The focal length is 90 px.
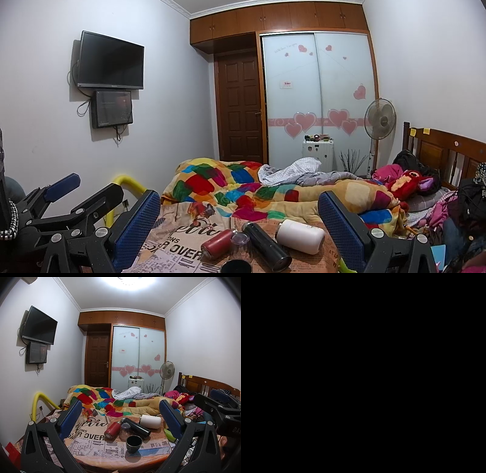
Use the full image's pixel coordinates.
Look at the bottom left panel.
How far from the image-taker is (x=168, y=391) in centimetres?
216.3

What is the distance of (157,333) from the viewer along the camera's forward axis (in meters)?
2.297

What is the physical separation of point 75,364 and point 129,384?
1605 mm

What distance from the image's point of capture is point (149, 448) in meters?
0.344

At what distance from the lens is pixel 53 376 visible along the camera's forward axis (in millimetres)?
1415

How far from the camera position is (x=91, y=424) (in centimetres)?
54.9

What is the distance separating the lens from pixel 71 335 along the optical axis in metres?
1.953

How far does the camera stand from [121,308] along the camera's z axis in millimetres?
2138

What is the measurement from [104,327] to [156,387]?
7.594ft

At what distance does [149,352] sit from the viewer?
7.767 feet

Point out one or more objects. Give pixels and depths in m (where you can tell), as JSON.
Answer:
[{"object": "black flask", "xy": [136, 426], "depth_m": 0.468}, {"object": "green bottle", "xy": [170, 434]}, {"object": "red bottle", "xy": [112, 429], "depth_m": 0.442}, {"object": "colourful quilt", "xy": [112, 402], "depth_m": 1.066}, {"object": "upturned clear glass", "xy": [125, 431]}, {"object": "white flask", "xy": [150, 421], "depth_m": 0.498}]

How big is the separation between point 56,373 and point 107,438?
1.665 m

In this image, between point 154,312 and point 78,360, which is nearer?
point 154,312

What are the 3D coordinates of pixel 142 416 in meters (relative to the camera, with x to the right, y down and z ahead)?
(0.134, 0.268, 0.532)

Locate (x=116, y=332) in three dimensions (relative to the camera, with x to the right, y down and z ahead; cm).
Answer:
(-9.7, -112.3, 230.0)

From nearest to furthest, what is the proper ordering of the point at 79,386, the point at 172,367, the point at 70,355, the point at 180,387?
the point at 79,386 < the point at 180,387 < the point at 172,367 < the point at 70,355

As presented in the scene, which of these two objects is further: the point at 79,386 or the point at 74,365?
the point at 74,365

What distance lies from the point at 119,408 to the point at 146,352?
6.083ft
